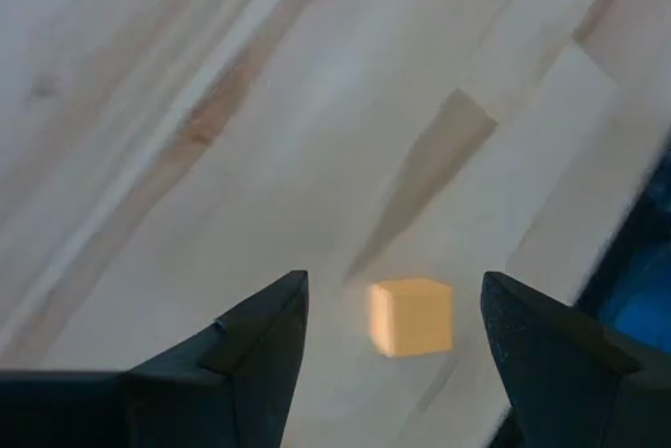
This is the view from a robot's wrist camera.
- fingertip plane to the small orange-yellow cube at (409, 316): 2.4 inches
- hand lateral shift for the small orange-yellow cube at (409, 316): 0.4 inches right
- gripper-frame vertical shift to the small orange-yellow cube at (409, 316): 1.8 inches down
